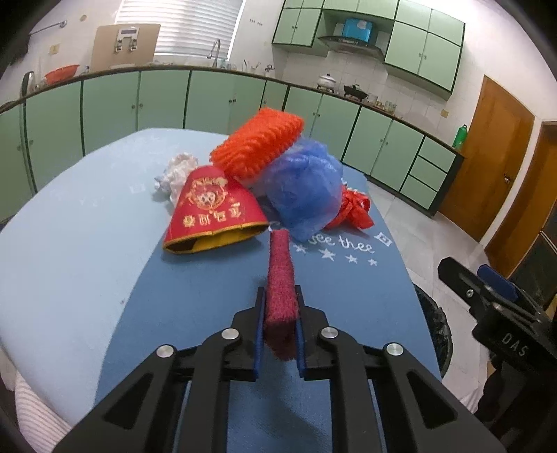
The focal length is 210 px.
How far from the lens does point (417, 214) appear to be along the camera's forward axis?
1741mm

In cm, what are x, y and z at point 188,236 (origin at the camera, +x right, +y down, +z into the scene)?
(-7.3, -0.1, 16.2)

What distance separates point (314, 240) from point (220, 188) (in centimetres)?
11.2

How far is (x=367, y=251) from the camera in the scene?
0.24 meters

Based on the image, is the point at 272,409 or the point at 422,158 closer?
the point at 272,409

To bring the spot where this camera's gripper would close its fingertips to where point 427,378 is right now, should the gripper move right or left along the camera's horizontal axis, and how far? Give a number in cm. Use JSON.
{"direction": "right", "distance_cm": 4.7}

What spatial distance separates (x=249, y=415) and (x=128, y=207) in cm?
23.3

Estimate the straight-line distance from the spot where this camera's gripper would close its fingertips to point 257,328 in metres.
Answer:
0.05

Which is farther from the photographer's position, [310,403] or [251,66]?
[251,66]

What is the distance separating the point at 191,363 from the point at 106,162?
0.38 metres

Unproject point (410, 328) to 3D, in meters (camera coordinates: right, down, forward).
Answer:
(0.126, 0.087, 0.162)

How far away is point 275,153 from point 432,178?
2104mm

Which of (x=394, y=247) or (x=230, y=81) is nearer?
(x=394, y=247)

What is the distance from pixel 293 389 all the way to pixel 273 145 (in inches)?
8.39

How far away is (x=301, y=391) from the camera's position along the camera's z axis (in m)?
0.11

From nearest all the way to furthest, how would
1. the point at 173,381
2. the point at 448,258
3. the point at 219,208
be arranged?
the point at 173,381 < the point at 448,258 < the point at 219,208

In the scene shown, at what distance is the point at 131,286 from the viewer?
0.13m

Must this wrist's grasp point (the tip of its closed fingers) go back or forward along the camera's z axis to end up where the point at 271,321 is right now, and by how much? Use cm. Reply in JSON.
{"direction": "back", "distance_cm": 4.3}

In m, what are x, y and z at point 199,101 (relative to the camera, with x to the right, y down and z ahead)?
(-0.645, -1.112, 1.400)

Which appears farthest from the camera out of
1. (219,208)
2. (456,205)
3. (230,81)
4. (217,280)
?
(456,205)

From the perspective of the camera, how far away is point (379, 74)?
1794 mm

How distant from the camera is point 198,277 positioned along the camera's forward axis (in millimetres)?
159

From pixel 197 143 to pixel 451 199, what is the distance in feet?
8.92

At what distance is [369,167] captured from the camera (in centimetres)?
199.4

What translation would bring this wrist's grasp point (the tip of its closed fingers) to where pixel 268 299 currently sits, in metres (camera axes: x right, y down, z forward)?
(-0.005, -0.005, -0.030)

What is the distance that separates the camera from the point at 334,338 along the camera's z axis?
0.07m

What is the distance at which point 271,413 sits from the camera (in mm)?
92
